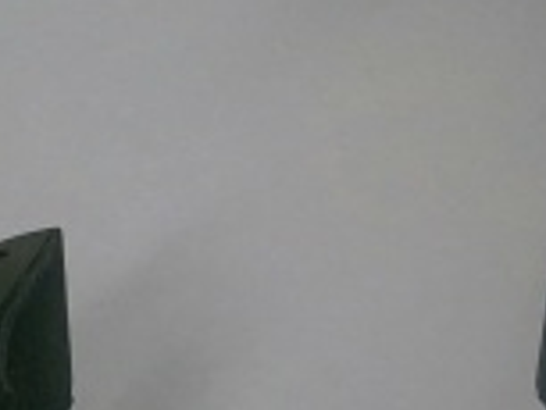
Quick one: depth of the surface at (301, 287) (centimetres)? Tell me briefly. The camera sees the surface at (301, 287) at a depth of 18.1 cm.
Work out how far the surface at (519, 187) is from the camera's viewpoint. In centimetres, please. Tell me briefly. The range from the camera to the surface at (519, 187) is 22.8 cm.
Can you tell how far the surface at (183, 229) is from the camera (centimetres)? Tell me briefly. From the lens, the surface at (183, 229) is about 17.7 cm away.
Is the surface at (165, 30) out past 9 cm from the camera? yes
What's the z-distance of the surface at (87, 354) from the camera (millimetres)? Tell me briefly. The distance between the lens and the surface at (87, 354) is 153 mm.
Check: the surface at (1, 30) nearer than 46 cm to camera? yes
